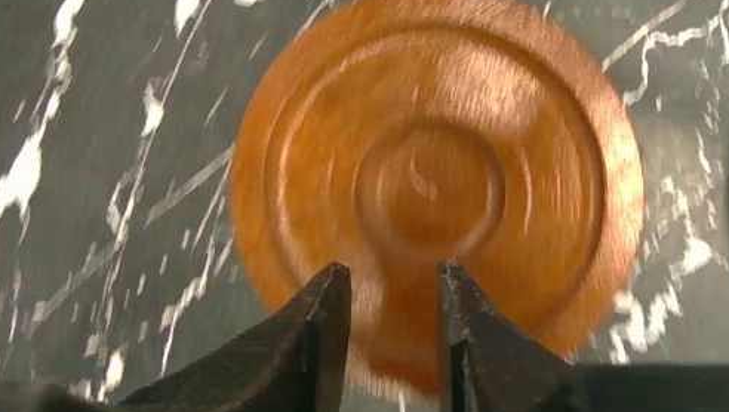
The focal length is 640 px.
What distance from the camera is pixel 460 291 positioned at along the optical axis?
12.2cm

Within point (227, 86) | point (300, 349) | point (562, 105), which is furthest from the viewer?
point (227, 86)

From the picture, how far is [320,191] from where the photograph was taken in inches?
6.69

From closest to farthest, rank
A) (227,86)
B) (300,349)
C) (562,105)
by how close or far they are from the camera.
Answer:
(300,349), (562,105), (227,86)

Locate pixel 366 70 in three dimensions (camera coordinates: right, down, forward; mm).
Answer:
(1, -34, 161)

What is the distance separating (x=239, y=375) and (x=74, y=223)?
0.449 ft

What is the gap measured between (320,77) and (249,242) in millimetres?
49

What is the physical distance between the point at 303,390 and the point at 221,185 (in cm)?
10.1

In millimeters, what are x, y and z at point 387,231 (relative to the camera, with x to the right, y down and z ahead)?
(6, 7, 166)

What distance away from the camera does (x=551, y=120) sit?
14.9cm

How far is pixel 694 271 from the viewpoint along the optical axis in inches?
6.01

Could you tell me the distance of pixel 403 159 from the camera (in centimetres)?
16.3

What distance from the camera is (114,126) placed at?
0.192m

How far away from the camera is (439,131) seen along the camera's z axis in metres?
0.159

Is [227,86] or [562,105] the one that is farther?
[227,86]

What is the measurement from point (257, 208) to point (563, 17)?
0.093 metres

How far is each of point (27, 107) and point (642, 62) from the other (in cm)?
17.4

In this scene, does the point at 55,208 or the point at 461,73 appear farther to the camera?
the point at 55,208

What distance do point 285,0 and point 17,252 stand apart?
0.375ft

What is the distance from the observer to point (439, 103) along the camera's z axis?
0.157m

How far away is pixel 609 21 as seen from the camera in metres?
0.151

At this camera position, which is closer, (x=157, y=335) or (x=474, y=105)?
(x=474, y=105)

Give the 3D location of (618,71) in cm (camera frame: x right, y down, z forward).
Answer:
(6.2, -3.3, 15.2)
